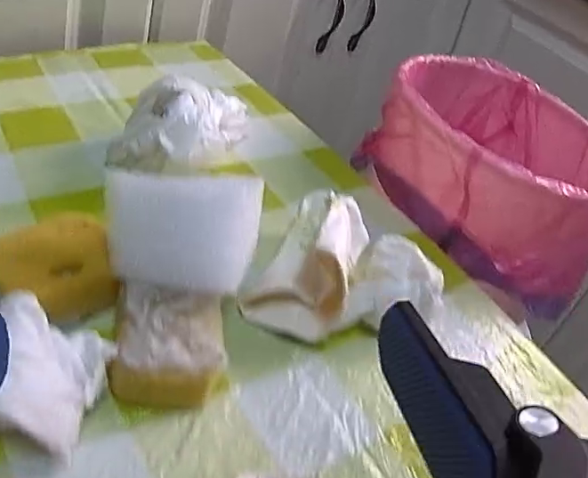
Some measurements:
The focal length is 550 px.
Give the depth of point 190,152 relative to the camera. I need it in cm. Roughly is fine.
34
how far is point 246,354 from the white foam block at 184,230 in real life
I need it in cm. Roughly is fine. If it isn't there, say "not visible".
8
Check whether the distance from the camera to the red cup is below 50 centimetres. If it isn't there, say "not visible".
not visible
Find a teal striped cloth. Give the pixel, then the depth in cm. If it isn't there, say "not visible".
not visible
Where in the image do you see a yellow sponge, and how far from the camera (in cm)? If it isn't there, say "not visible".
51,265, 25 centimetres
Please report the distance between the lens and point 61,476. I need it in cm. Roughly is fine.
21
